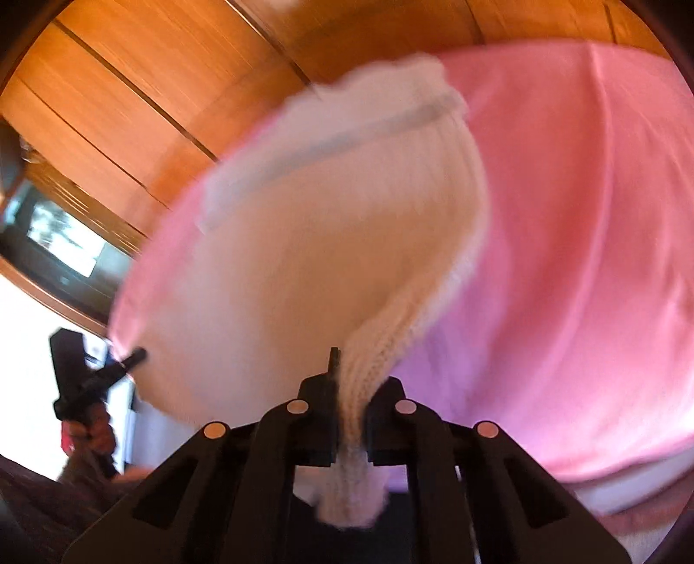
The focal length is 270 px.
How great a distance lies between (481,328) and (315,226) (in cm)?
15.3

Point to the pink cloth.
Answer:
(586,243)

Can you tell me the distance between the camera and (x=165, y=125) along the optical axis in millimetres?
535

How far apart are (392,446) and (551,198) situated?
0.586ft

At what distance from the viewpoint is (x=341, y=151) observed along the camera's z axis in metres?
0.25

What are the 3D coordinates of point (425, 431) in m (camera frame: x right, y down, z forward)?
(0.022, 0.038, 0.064)

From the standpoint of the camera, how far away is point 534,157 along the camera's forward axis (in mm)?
150

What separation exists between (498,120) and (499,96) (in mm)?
57

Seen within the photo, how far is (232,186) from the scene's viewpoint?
34.9 centimetres

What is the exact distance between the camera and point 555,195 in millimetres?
133

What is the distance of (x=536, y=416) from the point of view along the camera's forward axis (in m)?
0.10

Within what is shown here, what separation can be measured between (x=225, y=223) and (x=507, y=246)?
32.1 cm

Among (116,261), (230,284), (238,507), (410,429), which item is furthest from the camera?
(116,261)

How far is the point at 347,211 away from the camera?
8.19 inches

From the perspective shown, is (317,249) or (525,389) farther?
(317,249)

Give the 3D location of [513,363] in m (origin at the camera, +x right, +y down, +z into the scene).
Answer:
(0.085, 0.036, 0.113)

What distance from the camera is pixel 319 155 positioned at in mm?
257

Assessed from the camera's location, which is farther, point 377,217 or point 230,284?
point 230,284
